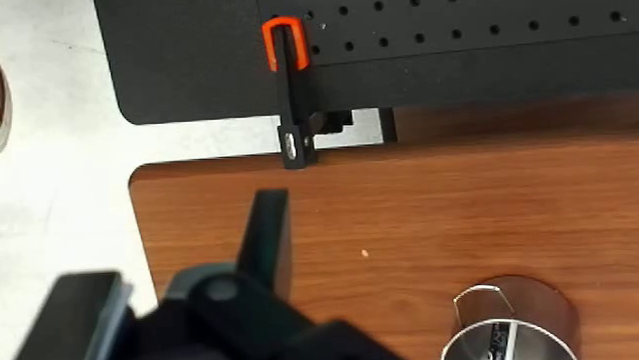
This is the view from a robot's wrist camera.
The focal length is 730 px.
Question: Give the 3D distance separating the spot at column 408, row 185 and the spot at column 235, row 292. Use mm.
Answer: 428

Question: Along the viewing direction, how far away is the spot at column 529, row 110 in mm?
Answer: 545

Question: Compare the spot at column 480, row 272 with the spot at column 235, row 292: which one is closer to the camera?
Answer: spot at column 235, row 292

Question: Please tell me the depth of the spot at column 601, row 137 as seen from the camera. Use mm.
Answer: 485

